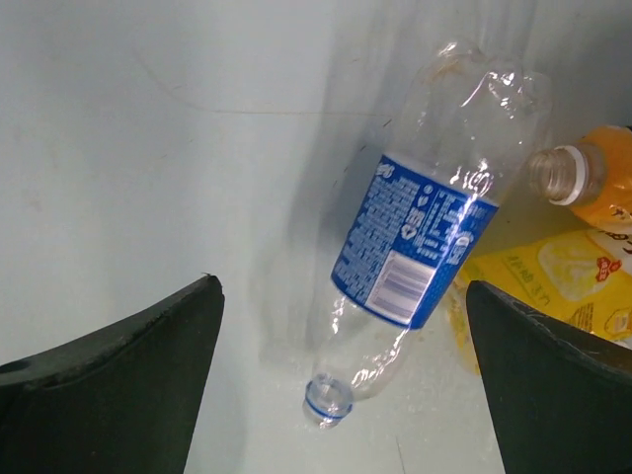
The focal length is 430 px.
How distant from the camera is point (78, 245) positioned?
26.4 centimetres

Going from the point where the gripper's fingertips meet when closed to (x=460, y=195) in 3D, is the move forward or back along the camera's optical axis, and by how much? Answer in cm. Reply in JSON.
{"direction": "forward", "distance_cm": 4.6}

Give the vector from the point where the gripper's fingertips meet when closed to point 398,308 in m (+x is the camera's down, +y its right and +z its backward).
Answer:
(0.019, 0.033, -0.065)

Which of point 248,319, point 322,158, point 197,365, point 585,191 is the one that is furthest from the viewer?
point 248,319

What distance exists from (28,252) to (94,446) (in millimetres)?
229

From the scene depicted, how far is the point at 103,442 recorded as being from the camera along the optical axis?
8.3cm

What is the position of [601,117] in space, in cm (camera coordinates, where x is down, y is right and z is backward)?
(-7.0, 16.7, -23.4)

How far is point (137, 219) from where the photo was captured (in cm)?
25.8

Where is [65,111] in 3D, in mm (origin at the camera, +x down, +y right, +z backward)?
(-67, -133, -235)

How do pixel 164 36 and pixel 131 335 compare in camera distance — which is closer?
pixel 131 335

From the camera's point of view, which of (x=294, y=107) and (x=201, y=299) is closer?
(x=201, y=299)

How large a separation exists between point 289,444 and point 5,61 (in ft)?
0.989

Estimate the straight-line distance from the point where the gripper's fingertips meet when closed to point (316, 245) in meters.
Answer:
0.116

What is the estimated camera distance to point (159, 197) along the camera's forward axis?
0.253 meters

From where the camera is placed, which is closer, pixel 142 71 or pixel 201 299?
pixel 201 299

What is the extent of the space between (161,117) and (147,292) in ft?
0.362

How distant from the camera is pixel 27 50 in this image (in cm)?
22.5

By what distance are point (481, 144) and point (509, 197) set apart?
0.061 meters

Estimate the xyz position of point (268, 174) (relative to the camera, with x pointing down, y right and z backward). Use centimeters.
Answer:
(-3.6, -2.7, -24.8)

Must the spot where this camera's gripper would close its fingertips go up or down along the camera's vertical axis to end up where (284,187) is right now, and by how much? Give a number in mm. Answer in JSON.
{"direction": "up", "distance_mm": 47}

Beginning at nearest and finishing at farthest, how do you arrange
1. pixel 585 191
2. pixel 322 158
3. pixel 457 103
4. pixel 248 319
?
pixel 585 191, pixel 457 103, pixel 322 158, pixel 248 319

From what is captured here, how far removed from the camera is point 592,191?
202mm

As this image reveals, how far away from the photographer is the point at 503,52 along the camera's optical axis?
0.222m

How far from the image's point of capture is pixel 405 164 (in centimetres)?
20.3

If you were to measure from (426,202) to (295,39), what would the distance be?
0.109 metres

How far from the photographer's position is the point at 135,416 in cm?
9.5

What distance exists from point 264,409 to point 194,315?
212mm
